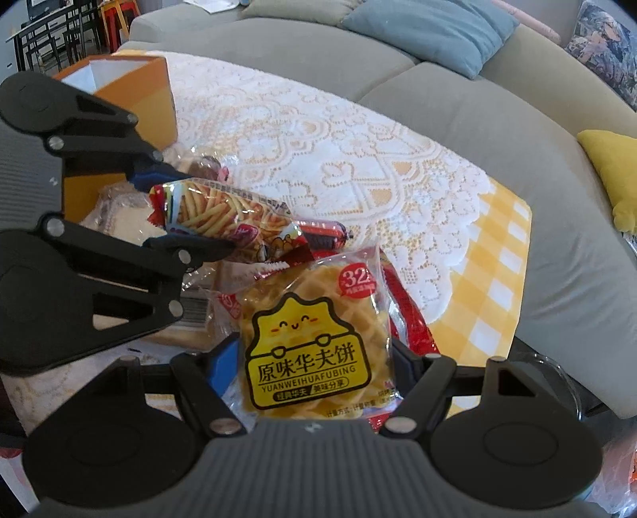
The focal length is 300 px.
What distance is there between the yellow waffle packet at pixel (314, 339) and the open orange box at pixel (135, 87)? (in cm) 29.4
I'd like to know which is nearer the camera: the surface at (238, 171) or the surface at (130, 447). surface at (130, 447)
How far does the yellow waffle packet at pixel (314, 339) lie from the point of view of this shot? (in cm) 12.3
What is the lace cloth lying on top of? The lace cloth is lying on a yellow and white checked cloth.
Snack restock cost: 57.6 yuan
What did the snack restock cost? The snack restock cost 57.6 yuan.
which is nearer, the open orange box at pixel (135, 87) or the surface at (517, 358) open orange box at pixel (135, 87)
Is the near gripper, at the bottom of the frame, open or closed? It's open, with its jaws spread apart around a snack packet.
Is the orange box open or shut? The orange box is open.
